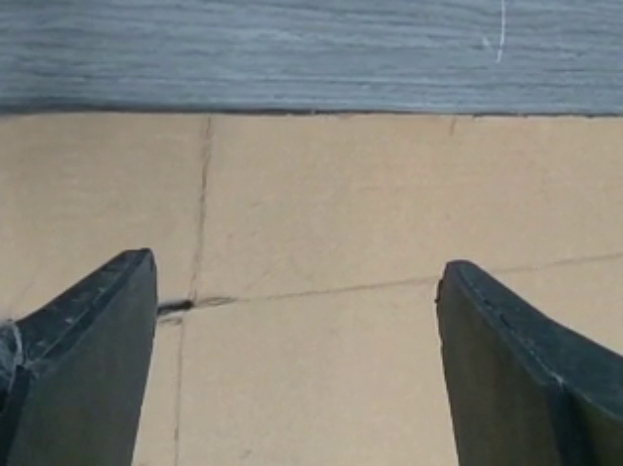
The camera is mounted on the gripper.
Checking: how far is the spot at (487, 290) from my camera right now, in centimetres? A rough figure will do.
12 centimetres
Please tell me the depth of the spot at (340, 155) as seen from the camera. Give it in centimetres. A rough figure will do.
25 centimetres
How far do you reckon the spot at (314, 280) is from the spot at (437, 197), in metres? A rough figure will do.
0.05 metres
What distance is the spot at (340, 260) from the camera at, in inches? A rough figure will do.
10 inches
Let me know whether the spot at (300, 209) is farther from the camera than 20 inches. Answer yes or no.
no
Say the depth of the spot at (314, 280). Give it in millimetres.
258 millimetres
